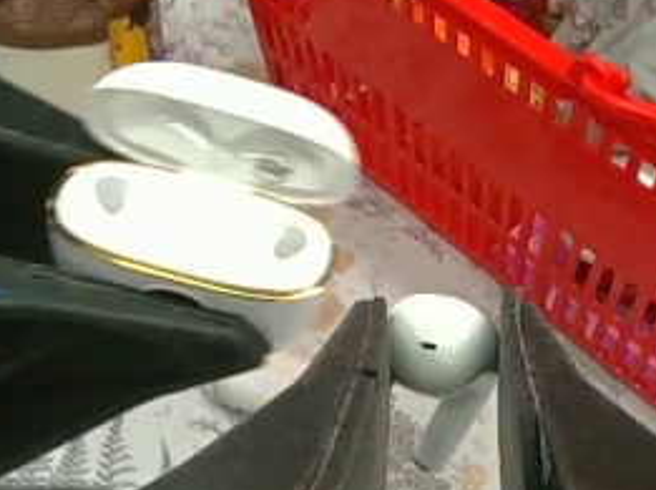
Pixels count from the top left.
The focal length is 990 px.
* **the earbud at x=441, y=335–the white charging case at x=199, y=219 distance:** 2.4 inches.
